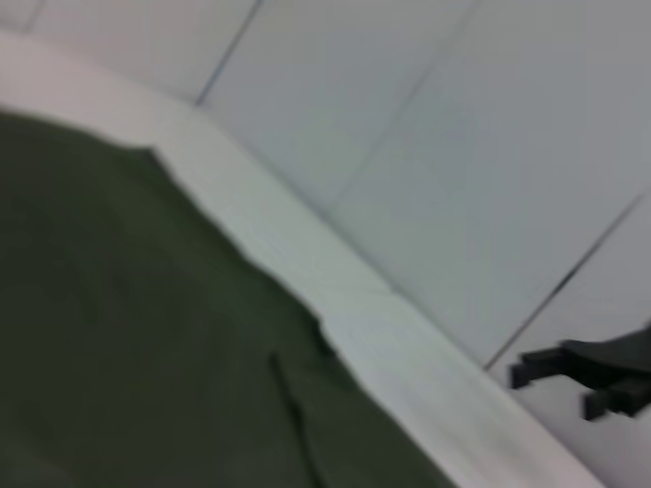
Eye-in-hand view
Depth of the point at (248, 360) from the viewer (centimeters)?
That's 50.3 centimeters.
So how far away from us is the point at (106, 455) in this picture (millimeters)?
That's 334 millimeters.
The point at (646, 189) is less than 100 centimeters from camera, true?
Yes
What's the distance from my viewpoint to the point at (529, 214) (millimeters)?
Around 896 millimeters.
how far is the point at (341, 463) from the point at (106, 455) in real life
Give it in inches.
Close to 7.5 inches.
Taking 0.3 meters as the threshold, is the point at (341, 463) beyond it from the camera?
Yes
